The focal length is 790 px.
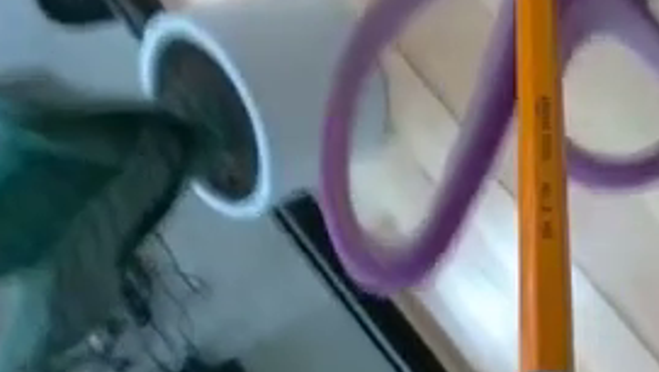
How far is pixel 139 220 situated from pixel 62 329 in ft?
0.17

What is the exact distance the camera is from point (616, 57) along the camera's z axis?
0.945 ft

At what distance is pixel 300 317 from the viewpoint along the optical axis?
2.38 meters

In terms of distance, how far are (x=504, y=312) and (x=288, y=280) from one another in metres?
1.99

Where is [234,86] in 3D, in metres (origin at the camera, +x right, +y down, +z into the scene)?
(-0.038, -0.042, 0.361)

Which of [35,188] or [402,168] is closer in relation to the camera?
[35,188]

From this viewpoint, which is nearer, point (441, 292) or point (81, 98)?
point (81, 98)

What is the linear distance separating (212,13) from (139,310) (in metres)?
3.04

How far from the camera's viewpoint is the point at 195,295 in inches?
112.78

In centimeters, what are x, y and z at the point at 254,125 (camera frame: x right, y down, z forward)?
(-3.1, -2.5, 36.1)

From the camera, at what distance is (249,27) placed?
0.36 metres

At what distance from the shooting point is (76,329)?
33.0 centimetres

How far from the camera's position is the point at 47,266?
31.6cm

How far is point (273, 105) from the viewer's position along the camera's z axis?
1.153ft

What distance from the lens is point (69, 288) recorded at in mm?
317
